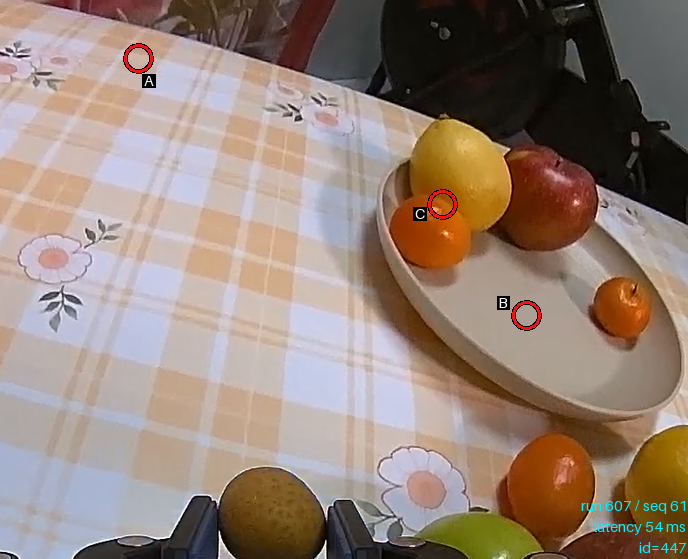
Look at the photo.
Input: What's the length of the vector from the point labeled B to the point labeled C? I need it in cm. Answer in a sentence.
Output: My estimate is 7.6 cm.
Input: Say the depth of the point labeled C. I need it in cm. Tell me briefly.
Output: 32.3 cm from the camera.
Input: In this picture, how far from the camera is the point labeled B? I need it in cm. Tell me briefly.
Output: Looks like 34.0 cm.
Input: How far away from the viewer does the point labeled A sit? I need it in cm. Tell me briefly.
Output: Approximately 41.0 cm.
